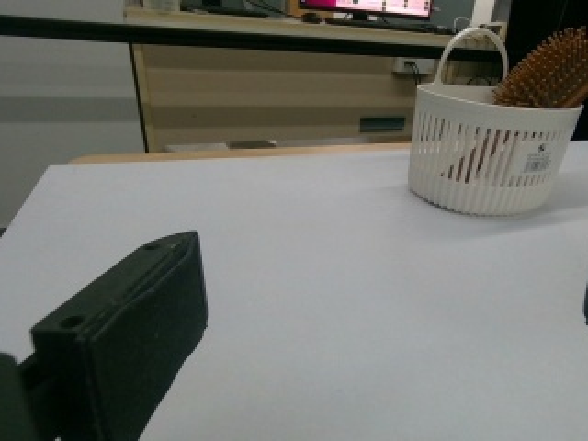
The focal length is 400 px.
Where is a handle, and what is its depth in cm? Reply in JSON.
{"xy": [467, 32], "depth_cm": 39.5}
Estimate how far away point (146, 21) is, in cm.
115.9
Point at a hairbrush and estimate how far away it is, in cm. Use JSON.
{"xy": [563, 70], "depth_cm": 37.8}
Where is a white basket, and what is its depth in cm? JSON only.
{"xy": [489, 147], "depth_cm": 33.3}
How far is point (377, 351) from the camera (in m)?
0.209
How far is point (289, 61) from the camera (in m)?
1.405
